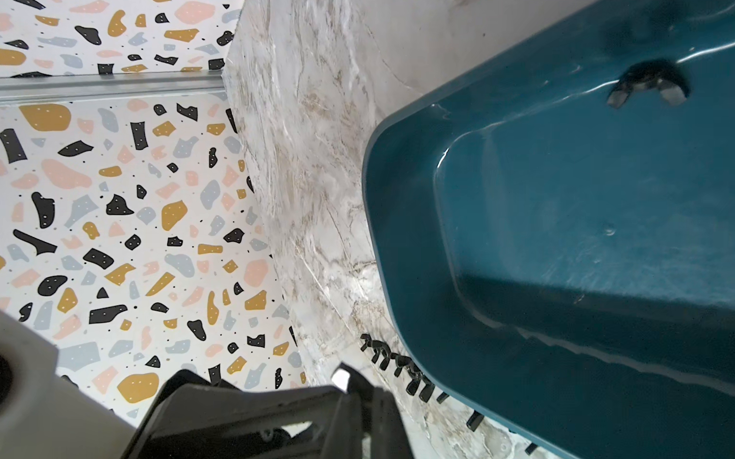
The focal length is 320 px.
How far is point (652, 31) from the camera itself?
114 mm

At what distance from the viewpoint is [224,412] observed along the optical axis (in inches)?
4.38

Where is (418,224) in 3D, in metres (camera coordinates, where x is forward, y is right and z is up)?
(0.243, 0.038, 0.003)

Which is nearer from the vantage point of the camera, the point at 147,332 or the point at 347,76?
the point at 347,76

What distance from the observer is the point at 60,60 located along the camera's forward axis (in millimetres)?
532

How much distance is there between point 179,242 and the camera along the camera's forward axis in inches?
27.04

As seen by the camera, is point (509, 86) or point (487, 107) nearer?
point (509, 86)

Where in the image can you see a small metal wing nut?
(342, 378)

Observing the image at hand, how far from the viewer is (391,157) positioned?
21.6 centimetres

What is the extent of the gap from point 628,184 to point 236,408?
0.188 meters

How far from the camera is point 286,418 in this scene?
0.335 ft

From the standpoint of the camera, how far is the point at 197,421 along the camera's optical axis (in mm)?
113

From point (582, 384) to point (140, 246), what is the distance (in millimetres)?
746

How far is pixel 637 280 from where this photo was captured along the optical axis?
159 mm

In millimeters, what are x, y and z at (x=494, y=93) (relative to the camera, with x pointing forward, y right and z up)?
(157, 62, 62)

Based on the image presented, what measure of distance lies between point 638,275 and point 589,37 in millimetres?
112

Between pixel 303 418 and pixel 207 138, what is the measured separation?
2.443 ft

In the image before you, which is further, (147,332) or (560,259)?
(147,332)
